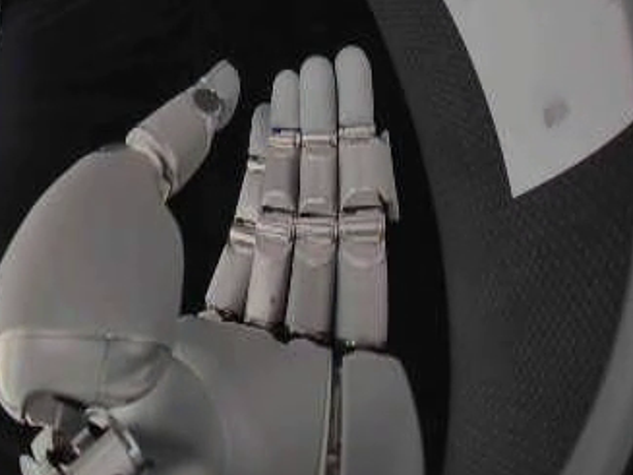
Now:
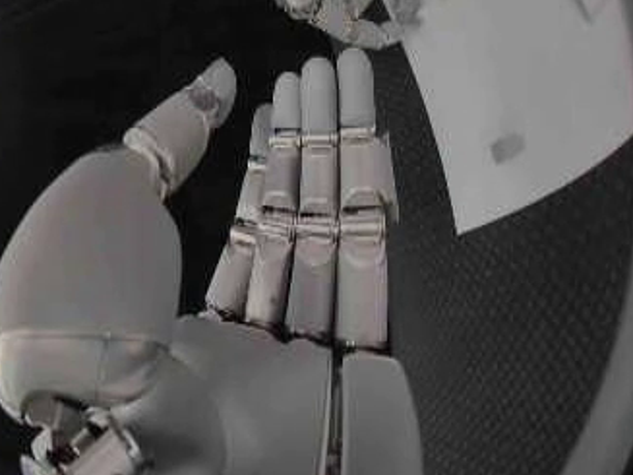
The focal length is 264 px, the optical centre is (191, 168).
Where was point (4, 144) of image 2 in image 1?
[37, 147]
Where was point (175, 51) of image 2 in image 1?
[204, 39]
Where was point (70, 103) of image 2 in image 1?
[102, 100]
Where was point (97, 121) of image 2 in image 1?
[130, 115]
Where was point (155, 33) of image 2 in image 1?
[183, 23]
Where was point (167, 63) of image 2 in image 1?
[197, 51]
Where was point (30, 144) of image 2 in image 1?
[63, 144]
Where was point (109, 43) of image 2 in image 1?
[136, 37]
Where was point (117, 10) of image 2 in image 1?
[141, 4]
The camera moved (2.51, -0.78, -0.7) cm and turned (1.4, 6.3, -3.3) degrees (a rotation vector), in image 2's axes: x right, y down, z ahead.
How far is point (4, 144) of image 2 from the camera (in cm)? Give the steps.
In image 1: (37, 147)
Lens distortion: too large to triangulate
Depth: about 86.9 cm
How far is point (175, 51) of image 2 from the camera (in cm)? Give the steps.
In image 1: (204, 39)
Lens distortion: too large to triangulate
Depth: about 84.4 cm
